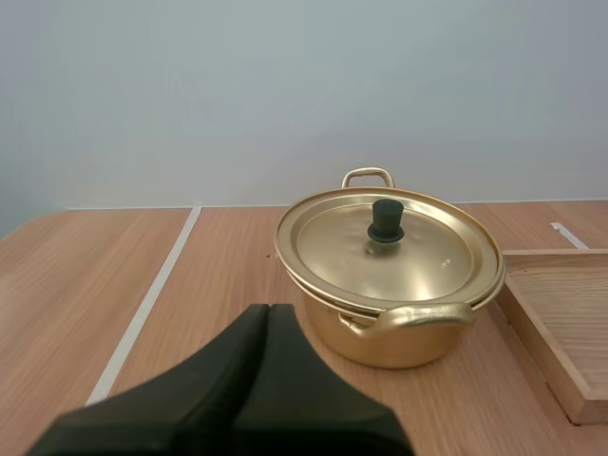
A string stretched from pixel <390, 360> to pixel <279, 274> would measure 6 inches.
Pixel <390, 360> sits 10 inches from the camera.
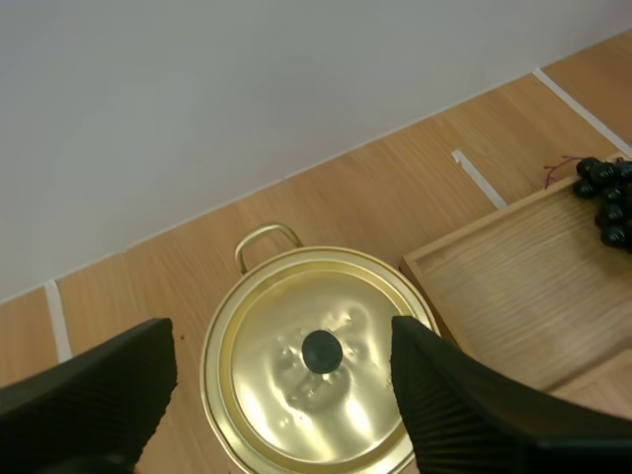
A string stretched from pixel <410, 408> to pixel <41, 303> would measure 16 inches.
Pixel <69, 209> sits 13 inches from the camera.
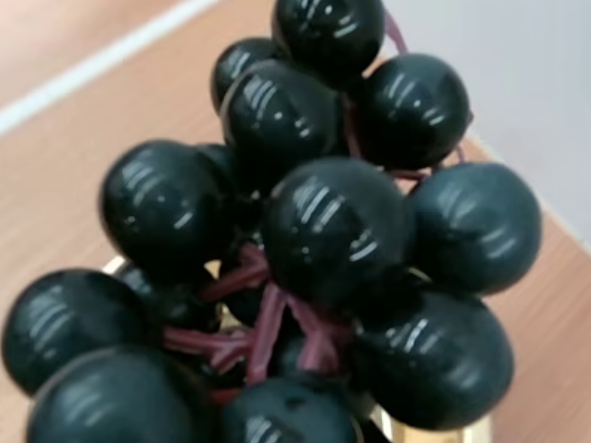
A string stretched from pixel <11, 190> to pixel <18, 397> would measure 4 inches.
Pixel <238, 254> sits 4 inches from the camera.
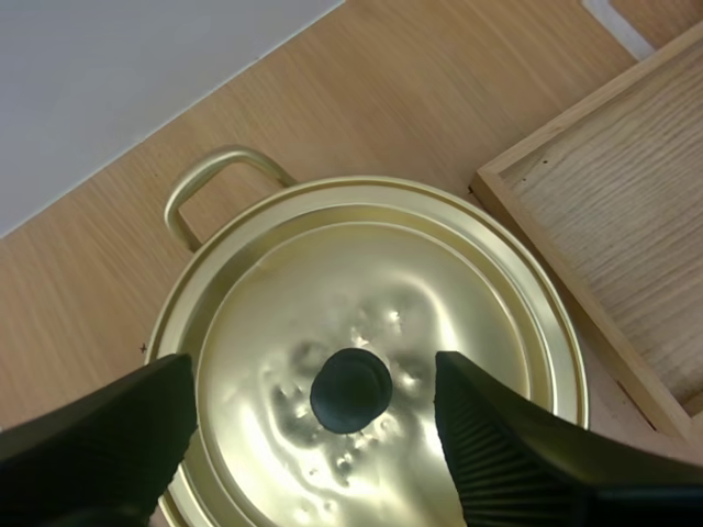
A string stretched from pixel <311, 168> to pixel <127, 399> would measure 8 inches.
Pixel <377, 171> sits 10 inches from the camera.
